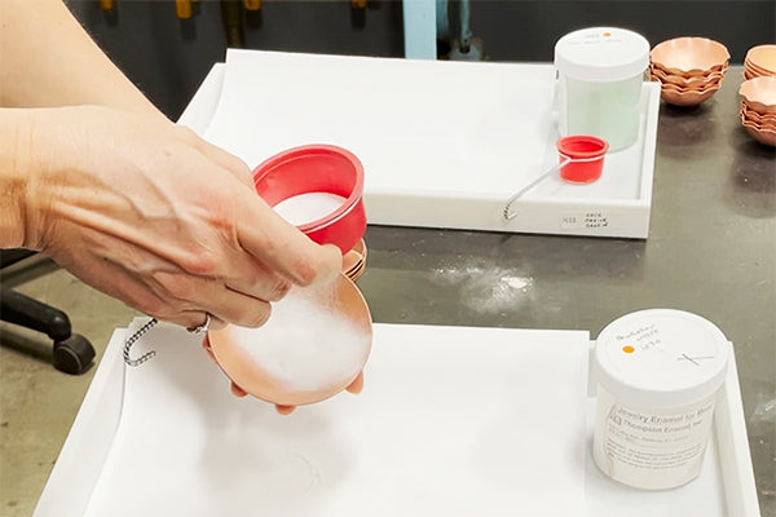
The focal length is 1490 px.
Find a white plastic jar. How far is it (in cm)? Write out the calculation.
Pixel: (656, 396)
Endpoints: (640, 487), (671, 309)
Span in pixels = sqrt((671 - 640)**2 + (487 - 309)**2) = 181 px
Actual span ~ 11.4 cm
Distance from the camera = focal length * actual span / span in pixels = 1490 * 11.4 / 181 = 93.8 cm
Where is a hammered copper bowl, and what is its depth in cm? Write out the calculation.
Pixel: (300, 345)
Endpoints: (226, 375), (370, 318)
Span in pixels = sqrt((370 - 226)**2 + (375 - 318)**2) = 155 px
Actual span ~ 10.3 cm
Distance from the camera = focal length * actual span / span in pixels = 1490 * 10.3 / 155 = 99.0 cm
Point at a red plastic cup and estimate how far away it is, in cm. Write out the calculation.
Pixel: (318, 180)
Endpoints: (274, 155), (365, 226)
Span in pixels = sqrt((365 - 274)**2 + (226 - 155)**2) = 115 px
Actual span ~ 8.1 cm
Distance from the camera = focal length * actual span / span in pixels = 1490 * 8.1 / 115 = 104.9 cm
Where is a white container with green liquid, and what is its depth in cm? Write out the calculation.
Pixel: (600, 83)
Endpoints: (600, 27), (611, 150)
Span in pixels = sqrt((611 - 600)**2 + (150 - 27)**2) = 123 px
Actual span ~ 10.3 cm
Distance from the camera = focal length * actual span / span in pixels = 1490 * 10.3 / 123 = 124.8 cm
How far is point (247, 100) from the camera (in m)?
1.358
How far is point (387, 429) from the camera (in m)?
1.042
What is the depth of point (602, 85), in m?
1.231
